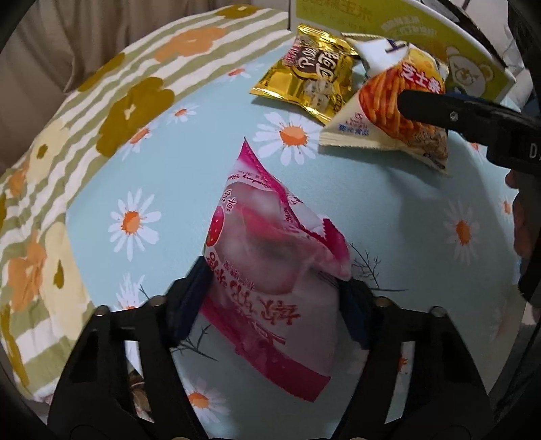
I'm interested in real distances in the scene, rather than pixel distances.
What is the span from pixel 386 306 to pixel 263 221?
6.4 centimetres

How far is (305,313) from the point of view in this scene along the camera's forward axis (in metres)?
0.082

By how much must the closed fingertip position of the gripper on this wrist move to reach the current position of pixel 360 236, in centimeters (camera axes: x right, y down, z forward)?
(6.2, -1.6, 0.2)

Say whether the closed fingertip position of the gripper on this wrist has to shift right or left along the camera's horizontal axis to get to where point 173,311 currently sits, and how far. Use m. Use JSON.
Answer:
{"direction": "left", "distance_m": 0.038}

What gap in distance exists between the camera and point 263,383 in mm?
96

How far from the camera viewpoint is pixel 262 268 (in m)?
0.084

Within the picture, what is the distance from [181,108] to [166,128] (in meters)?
0.030

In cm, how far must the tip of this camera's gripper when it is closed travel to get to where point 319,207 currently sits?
5.0

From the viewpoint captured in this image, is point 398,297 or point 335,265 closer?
point 335,265

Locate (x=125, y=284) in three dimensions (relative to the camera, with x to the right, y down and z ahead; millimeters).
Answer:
(-108, 56, 119)

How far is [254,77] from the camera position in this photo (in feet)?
0.648

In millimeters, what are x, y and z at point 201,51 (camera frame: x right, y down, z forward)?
(-238, -537, 534)

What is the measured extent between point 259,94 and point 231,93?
39mm

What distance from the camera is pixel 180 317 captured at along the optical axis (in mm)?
68

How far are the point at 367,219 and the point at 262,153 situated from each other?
0.092 metres

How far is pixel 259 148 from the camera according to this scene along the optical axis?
0.158m

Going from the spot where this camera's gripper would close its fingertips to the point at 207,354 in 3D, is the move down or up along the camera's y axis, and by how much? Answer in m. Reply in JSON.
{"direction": "down", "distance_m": 0.058}

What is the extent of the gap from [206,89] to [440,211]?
0.264m

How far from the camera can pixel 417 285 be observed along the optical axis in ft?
0.387

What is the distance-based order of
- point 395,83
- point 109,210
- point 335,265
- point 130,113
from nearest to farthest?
point 335,265 → point 395,83 → point 109,210 → point 130,113

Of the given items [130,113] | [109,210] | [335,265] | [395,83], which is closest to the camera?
[335,265]

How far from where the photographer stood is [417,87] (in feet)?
0.323

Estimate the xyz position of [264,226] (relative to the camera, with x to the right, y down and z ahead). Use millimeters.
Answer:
(-2, 8, 87)

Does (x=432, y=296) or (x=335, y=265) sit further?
(x=432, y=296)

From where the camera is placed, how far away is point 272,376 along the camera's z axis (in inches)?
3.77

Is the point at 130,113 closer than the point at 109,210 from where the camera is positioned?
No

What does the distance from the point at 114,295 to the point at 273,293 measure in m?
0.129
